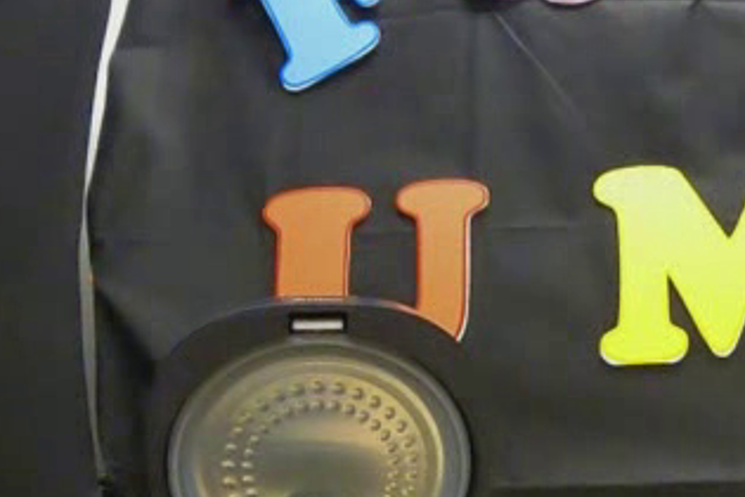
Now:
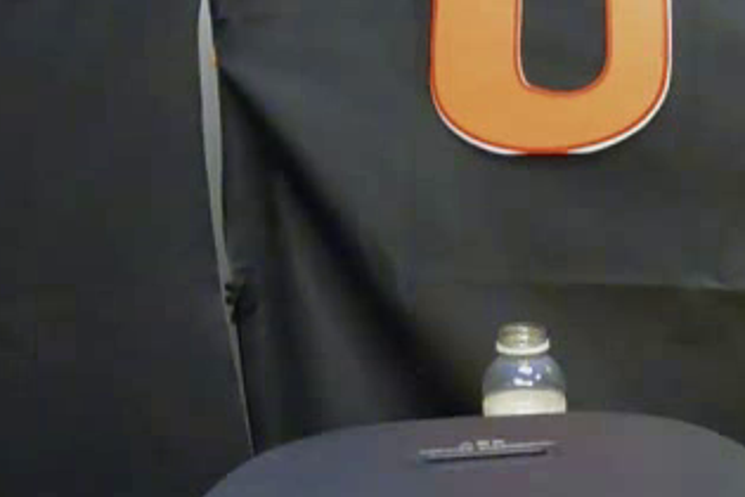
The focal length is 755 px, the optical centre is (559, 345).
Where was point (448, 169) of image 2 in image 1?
hidden
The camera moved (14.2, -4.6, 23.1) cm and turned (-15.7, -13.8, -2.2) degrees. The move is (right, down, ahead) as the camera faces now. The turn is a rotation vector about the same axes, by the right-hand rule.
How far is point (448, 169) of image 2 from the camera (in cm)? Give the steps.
Same point in image 1: hidden, so can't triangulate
Estimated depth ≈ 78.7 cm
